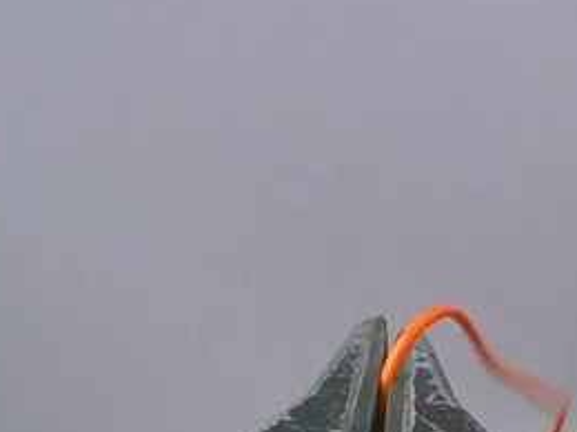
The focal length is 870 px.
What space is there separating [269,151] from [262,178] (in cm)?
2.2

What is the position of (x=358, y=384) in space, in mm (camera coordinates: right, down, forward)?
(9, 22, 111)

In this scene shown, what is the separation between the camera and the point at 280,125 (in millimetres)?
669

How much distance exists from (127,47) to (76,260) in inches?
6.42

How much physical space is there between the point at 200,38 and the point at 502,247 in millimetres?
332

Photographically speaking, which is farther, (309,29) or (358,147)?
(358,147)

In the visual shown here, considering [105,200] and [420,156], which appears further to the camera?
[420,156]

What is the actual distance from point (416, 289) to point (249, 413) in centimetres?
18.2

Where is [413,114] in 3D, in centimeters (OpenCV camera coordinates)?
(10.1, -8.2, 69.4)

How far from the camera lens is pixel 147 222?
26.49 inches

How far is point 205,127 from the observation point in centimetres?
65.4

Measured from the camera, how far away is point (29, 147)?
62.7 centimetres

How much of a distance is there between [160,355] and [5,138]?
0.21 m

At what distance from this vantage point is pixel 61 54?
1.995ft

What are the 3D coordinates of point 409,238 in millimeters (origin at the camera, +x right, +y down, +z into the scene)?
(105, 19, 744)

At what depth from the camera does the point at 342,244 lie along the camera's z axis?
72.7 cm

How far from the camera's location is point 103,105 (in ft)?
2.06

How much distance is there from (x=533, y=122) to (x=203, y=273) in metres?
0.30

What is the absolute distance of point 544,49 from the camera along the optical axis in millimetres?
703

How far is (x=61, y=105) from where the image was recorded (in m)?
0.62
